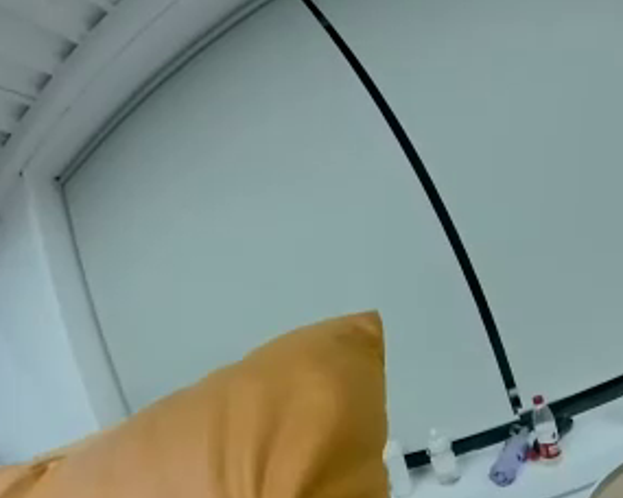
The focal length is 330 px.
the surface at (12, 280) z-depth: 5.5ft
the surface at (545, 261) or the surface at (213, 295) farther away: the surface at (213, 295)
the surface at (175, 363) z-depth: 4.5ft
